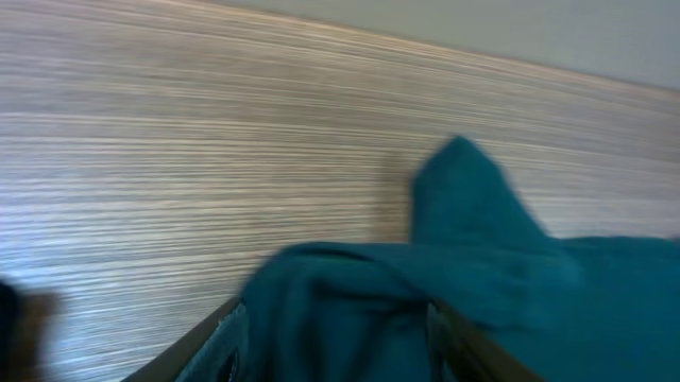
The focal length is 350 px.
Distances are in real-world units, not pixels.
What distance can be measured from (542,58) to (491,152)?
0.466 feet

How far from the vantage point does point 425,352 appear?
6.12 inches

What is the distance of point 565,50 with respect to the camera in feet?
0.98

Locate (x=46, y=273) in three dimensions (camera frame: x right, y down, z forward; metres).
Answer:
(-0.107, 0.030, 0.124)

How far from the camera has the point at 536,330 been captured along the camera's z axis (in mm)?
180

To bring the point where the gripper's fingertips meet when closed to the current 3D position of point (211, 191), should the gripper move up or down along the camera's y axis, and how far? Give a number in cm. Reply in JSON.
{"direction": "up", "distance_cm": 3.4}

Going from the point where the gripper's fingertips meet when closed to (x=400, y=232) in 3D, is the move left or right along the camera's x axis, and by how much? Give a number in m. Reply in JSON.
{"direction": "right", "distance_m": 0.032}

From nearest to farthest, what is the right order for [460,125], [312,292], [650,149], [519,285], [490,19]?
[312,292]
[519,285]
[460,125]
[490,19]
[650,149]

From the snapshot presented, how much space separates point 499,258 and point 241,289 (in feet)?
0.46

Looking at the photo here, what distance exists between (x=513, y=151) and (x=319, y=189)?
0.483 feet

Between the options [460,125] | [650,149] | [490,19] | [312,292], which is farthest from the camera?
[650,149]

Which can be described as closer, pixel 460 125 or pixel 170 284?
pixel 170 284

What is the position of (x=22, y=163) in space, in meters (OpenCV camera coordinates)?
(-0.131, -0.012, 0.140)

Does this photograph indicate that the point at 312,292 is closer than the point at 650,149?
Yes

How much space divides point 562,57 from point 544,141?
0.11 m

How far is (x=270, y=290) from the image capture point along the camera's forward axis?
0.481 feet

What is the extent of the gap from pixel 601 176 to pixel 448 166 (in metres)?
0.14

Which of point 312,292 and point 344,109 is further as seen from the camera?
point 344,109

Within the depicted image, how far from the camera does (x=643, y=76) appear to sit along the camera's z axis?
34.5 cm

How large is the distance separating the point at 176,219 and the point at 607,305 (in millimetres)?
240

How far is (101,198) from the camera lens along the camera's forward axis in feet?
0.47

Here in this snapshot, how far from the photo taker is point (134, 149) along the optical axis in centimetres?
15.8

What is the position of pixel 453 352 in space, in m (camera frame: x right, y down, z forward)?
(0.024, 0.035, 0.074)

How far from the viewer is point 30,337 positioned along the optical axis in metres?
0.11

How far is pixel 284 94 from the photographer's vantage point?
0.20 m

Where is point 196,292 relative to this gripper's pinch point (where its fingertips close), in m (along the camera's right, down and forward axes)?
(-0.056, 0.006, 0.041)

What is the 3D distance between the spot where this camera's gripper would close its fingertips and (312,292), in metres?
0.06
